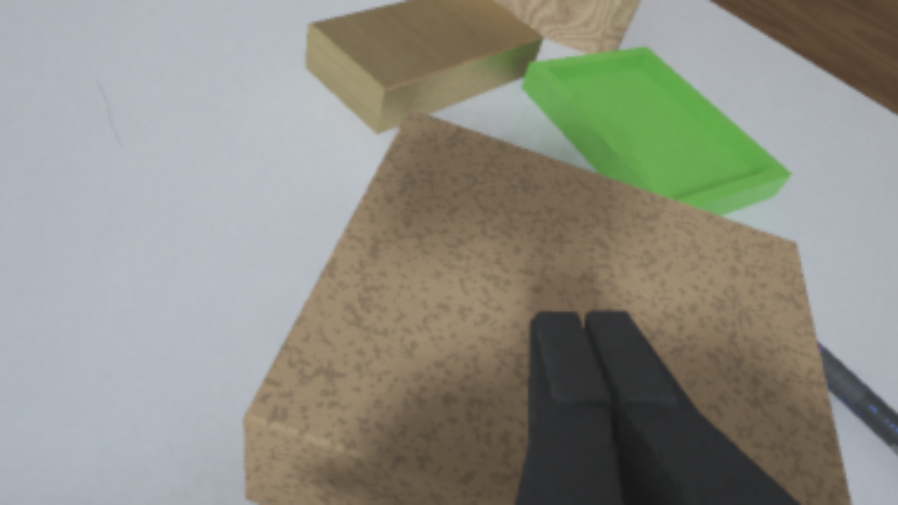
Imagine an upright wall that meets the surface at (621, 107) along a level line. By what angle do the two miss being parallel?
approx. 90 degrees
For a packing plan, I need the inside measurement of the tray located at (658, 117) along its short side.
approx. 6.2 cm
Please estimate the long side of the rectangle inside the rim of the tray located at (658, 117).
approx. 8.3 cm
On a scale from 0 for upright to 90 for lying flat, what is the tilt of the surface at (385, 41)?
approx. 90 degrees
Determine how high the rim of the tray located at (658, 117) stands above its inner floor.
approx. 0.8 cm
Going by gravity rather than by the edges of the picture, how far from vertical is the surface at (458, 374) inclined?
approx. 90 degrees
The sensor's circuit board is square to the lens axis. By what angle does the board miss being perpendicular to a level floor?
approx. 48 degrees
